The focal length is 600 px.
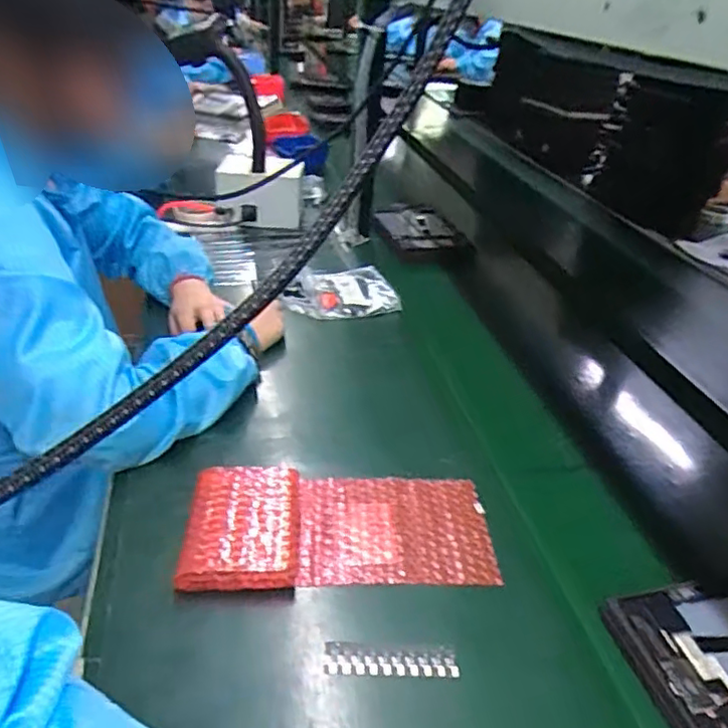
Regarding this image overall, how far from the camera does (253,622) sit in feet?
1.52

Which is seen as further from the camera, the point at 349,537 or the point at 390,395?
the point at 390,395

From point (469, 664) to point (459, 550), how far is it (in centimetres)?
10.1

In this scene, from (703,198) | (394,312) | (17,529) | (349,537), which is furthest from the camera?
(703,198)

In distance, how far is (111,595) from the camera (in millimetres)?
472

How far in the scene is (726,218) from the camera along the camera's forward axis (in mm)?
1269

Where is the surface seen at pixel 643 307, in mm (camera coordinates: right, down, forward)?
(623, -127, 1334)

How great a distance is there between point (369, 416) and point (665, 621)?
391 mm

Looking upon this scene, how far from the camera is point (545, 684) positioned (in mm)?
434

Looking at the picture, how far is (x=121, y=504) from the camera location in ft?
1.78

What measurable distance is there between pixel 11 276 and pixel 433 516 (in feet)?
1.42

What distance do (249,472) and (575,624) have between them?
307mm

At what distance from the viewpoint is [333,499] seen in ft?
1.87

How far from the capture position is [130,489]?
559mm

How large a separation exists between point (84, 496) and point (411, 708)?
1.648 feet

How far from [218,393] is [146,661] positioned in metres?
0.27

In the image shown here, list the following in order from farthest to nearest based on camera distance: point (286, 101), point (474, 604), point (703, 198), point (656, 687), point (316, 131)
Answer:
1. point (286, 101)
2. point (316, 131)
3. point (703, 198)
4. point (474, 604)
5. point (656, 687)

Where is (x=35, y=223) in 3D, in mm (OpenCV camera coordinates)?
(-299, -128, 543)

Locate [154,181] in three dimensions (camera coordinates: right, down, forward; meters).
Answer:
(-0.443, -0.386, 1.262)

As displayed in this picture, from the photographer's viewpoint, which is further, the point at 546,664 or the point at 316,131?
the point at 316,131

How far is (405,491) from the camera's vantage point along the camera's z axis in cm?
58.1

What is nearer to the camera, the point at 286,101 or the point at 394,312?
the point at 394,312

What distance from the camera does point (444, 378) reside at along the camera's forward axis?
77.2 cm
